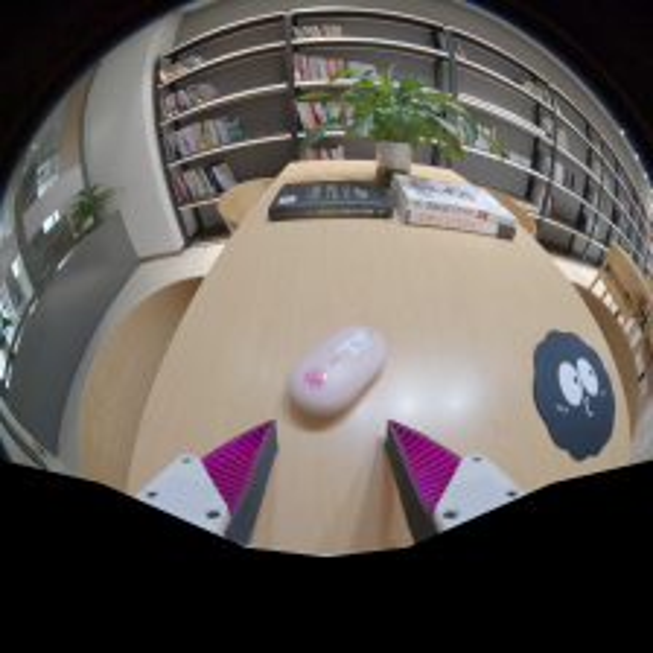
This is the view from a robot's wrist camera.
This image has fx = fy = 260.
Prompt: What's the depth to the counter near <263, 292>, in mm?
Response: approx. 325 millimeters

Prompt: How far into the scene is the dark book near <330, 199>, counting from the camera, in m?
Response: approx. 0.464 meters

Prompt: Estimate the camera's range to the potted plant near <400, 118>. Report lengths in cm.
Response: approx. 37.9 centimeters

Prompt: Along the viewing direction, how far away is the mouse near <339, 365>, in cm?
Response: approx. 20.8 centimeters

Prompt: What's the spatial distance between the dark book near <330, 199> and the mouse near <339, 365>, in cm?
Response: approx. 38.1 centimeters

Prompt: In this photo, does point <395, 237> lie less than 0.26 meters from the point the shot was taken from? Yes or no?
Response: no

